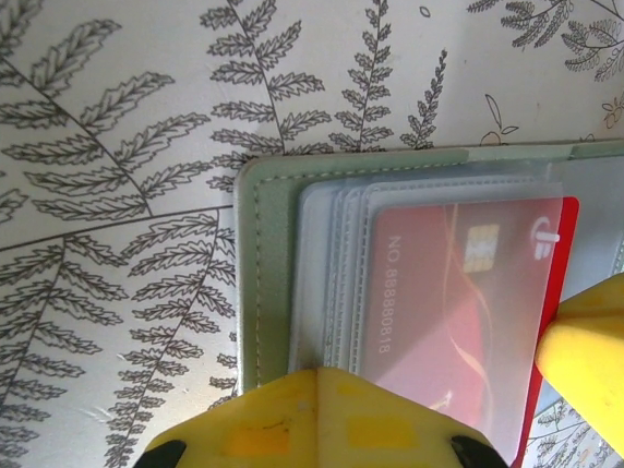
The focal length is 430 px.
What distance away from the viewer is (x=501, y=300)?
0.376 feet

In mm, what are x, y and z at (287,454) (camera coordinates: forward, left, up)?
(60, 4, -32)

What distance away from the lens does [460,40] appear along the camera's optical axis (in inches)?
3.73

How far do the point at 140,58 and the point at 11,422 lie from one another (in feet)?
0.201

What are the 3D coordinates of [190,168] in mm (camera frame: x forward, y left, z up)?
(71, 20, 11)

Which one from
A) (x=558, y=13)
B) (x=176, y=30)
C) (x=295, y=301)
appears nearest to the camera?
(x=176, y=30)

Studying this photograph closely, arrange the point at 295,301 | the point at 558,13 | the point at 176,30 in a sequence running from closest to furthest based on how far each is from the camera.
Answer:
the point at 176,30 → the point at 295,301 → the point at 558,13

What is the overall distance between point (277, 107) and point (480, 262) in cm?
6.4

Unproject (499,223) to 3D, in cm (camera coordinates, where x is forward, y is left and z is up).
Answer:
(10.6, -4.7, 0.3)

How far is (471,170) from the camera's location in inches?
4.10

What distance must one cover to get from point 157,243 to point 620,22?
14.6 cm

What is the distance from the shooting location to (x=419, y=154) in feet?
0.317

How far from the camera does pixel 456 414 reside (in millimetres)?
123

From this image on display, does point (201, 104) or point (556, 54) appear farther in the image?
point (556, 54)

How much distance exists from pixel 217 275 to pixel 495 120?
81mm

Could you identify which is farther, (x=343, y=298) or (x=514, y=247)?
(x=514, y=247)

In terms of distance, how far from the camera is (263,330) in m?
0.087

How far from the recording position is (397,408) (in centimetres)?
7.2

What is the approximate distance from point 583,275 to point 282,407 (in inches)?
5.37

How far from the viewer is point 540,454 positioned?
8.04 inches

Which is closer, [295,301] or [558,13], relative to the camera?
[295,301]

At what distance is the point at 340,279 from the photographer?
88 mm

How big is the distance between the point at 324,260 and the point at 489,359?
0.220 ft
